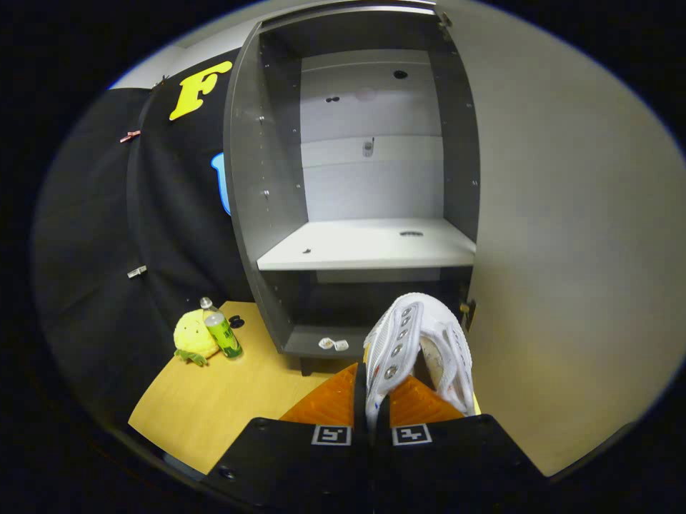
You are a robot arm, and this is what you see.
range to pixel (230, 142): 26 cm.
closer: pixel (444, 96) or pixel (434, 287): Pixel (444, 96).
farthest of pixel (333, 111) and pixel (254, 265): Pixel (333, 111).
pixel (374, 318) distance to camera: 48 cm.
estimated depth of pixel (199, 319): 54 cm.
